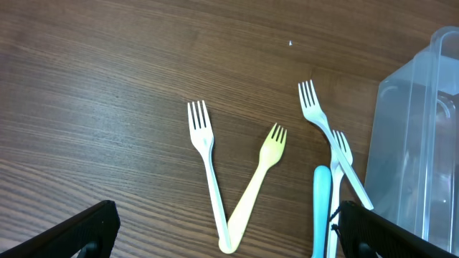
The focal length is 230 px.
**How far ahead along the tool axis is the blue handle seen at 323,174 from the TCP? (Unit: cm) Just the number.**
15.6

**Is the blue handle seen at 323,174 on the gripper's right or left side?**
right

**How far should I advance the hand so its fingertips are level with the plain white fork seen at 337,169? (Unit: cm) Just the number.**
15.8

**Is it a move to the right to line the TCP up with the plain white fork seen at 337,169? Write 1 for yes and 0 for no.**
1

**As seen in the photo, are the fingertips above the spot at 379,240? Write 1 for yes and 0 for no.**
1

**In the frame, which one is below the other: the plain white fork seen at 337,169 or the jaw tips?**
the jaw tips

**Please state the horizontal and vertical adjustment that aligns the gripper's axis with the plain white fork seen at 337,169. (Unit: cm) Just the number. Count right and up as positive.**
[12.9, -9.3]

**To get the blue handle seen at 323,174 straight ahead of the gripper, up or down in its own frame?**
down

